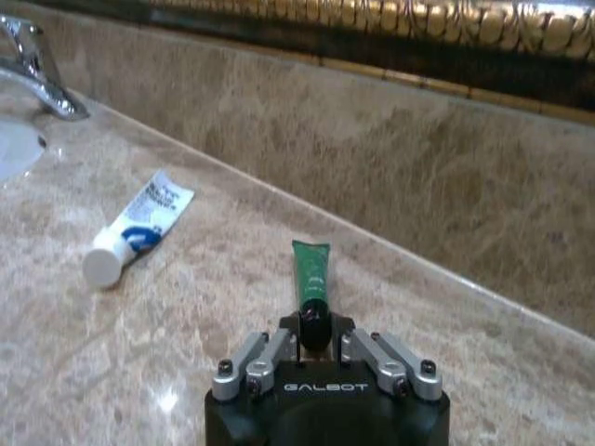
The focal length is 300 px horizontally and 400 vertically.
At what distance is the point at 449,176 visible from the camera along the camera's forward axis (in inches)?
10.83

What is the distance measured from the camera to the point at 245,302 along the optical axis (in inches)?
10.20

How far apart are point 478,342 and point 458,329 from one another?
0.01 metres

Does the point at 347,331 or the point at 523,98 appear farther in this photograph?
the point at 523,98

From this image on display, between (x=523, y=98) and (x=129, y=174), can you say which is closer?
(x=523, y=98)

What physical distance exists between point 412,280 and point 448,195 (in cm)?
6.8

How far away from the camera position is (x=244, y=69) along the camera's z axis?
381 mm

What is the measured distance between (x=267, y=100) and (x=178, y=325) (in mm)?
229

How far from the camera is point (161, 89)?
492 millimetres

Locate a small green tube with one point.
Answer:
(311,269)

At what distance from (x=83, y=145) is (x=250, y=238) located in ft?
1.13

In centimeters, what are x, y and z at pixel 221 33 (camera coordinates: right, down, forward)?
(-10.3, -19.2, 39.2)

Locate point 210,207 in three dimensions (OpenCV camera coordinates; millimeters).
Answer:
(-107, -20, 361)

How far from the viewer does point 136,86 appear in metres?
0.53

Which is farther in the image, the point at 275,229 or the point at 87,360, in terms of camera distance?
the point at 275,229

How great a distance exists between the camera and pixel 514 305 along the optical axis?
0.27 metres

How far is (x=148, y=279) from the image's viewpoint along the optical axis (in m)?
0.27

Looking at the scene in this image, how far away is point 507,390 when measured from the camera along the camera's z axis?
212mm
